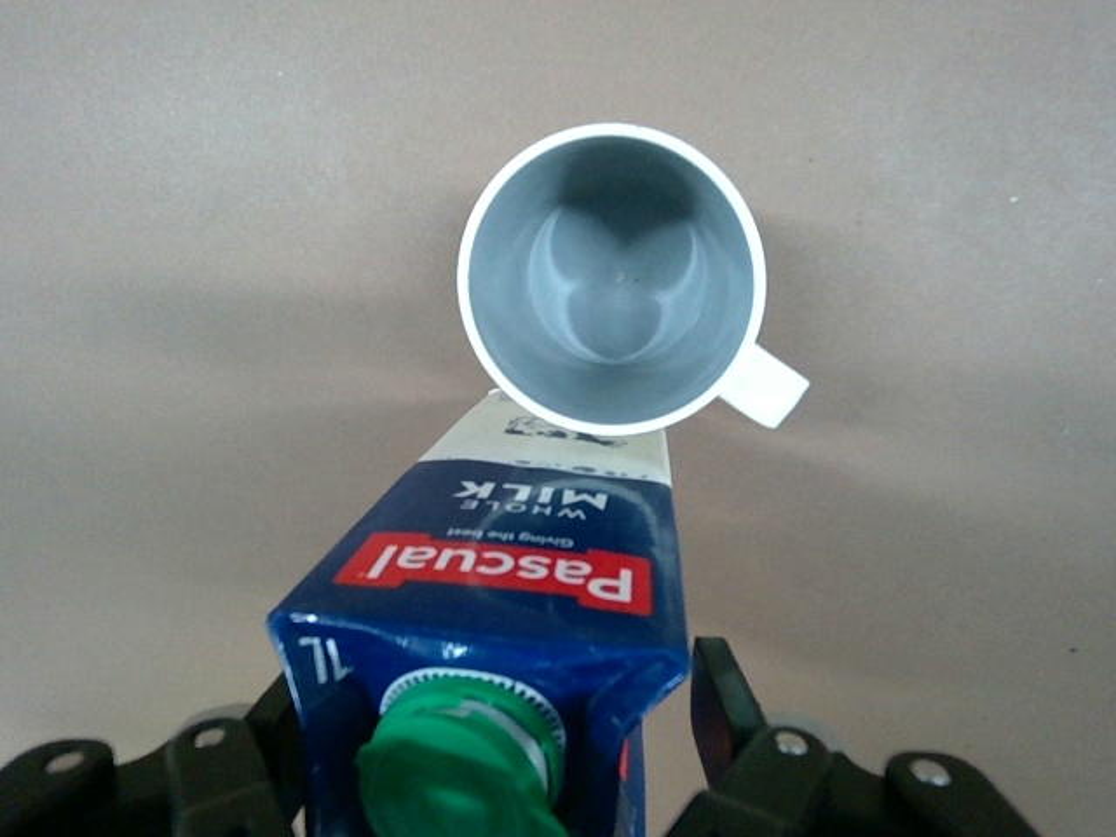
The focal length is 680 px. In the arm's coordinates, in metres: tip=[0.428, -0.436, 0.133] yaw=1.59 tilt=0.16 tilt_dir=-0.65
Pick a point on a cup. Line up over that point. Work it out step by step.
Cup: pixel (614, 274)
Going straight down, the gripper lands at: (571, 499)
Error right in the picture ≈ 0.020 m
Error up in the picture ≈ 0.096 m
Picture right, in the arm's axes = (cos(yaw), sin(yaw)) = (cos(1.59), sin(1.59)) = (-0.019, 1.000)
Picture up, in the arm's axes = (-sin(yaw), cos(yaw)) = (-1.000, -0.019)
Move = error right × picture right + error up × picture up = 0.020 × (-0.019, 1.000) + 0.096 × (-1.000, -0.019) = (-0.096, 0.018) m
Target = tip + move = (0.428, -0.436) + (-0.096, 0.018) = (0.332, -0.418) m
Length of the move = √((-0.096)² + 0.018²) = 0.098 m
Lined up already (within 0.02 m)? 0.098 ≥ 0.02, so no
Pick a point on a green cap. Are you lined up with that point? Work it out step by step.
Green cap: pixel (459, 759)
Going straight down, the gripper lands at: (571, 499)
Error right in the picture ≈ 0.001 m
Error up in the picture ≈ 0.025 m, after correcting for the viewing angle (in raw pixels, the point is below the landing spot)
Picture right, in the arm's axes = (cos(yaw), sin(yaw)) = (cos(1.59), sin(1.59)) = (-0.019, 1.000)
Picture up, in the arm's axes = (-sin(yaw), cos(yaw)) = (-1.000, -0.019)
Move = error right × picture right + error up × picture up = 0.001 × (-0.019, 1.000) + 0.025 × (-1.000, -0.019) = (-0.025, 0.001) m
Target = tip + move = (0.428, -0.436) + (-0.025, 0.001) = (0.403, -0.435) m
Length of the move = √((-0.025)² + 0.001²) = 0.025 m
Lined up (within 0.02 m)? 0.025 ≥ 0.02, so no
